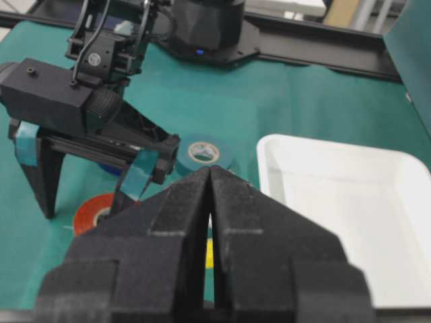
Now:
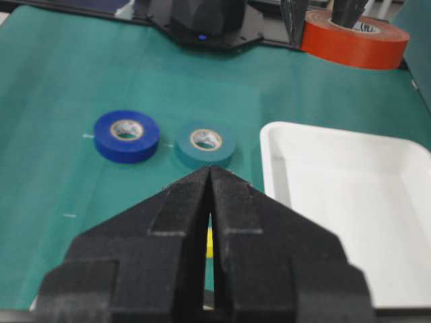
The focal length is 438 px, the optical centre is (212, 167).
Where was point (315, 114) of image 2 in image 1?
[311, 127]
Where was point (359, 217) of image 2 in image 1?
[355, 227]
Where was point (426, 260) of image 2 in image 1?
[422, 270]
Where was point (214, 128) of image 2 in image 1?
[211, 141]
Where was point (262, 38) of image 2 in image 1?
[258, 53]
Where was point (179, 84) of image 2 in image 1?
[177, 98]
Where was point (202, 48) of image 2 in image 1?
[200, 62]
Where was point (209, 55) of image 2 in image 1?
[207, 69]
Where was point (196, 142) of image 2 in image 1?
[194, 154]
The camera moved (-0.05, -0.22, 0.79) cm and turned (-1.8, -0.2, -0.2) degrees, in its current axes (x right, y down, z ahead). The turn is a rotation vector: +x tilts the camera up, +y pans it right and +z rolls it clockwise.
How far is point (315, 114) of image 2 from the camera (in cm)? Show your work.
Same point in image 1: (311, 127)
Lens distortion: small
With the camera's turn undone = (311, 127) rotated by (1.8, 0.2, 0.2) degrees = (313, 113)
Shift in x = 313 - 315 = -2 px, too small to triangulate
Depth ≈ 62.4 cm
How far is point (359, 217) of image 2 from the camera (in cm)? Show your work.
Same point in image 1: (355, 227)
Lens distortion: small
With the camera's turn undone = (355, 227) rotated by (1.8, 0.2, 0.2) degrees = (356, 214)
Shift in x = 356 - 359 = -3 px, too small to triangulate
Depth ≈ 49.5 cm
